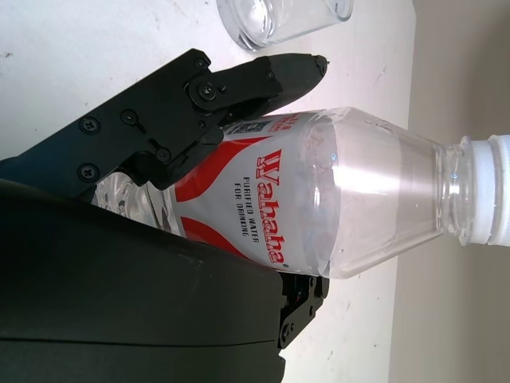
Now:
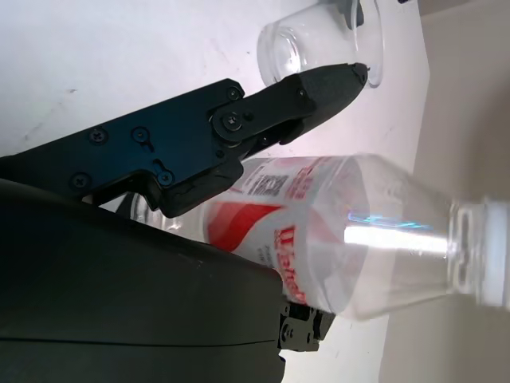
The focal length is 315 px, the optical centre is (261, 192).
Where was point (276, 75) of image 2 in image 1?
[240, 25]
